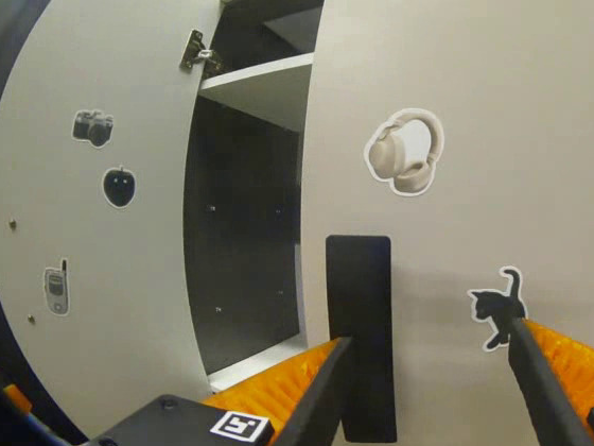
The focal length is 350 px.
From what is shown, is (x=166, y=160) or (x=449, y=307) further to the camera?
(x=166, y=160)

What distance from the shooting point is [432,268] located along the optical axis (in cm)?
22.2

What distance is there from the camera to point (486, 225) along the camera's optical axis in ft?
0.666

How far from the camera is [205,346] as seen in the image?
0.475 metres

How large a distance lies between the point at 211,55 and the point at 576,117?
0.431m

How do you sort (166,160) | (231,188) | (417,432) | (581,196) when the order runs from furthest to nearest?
(231,188)
(166,160)
(417,432)
(581,196)

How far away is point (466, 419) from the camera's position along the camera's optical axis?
21.3 centimetres

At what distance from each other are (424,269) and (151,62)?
386 mm

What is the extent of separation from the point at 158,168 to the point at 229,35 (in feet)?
0.792

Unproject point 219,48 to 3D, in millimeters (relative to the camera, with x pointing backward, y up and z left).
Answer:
(-423, 267, 133)

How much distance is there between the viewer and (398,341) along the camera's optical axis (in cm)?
23.7

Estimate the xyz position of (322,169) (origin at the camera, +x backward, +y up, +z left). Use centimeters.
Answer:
(-26.3, 4.7, -2.0)

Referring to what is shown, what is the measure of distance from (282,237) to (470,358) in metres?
0.459

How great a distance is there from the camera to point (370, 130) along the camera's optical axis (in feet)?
0.800

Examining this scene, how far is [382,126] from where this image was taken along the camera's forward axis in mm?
239

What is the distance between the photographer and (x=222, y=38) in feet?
1.387

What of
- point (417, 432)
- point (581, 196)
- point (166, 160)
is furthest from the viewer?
point (166, 160)

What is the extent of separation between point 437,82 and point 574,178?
5.17 inches

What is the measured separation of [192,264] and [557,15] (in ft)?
1.707

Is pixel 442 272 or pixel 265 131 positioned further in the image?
pixel 265 131

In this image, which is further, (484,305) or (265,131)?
(265,131)

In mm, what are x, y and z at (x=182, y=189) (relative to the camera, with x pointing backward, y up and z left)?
(-427, 43, 151)

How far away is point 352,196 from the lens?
25.1 cm
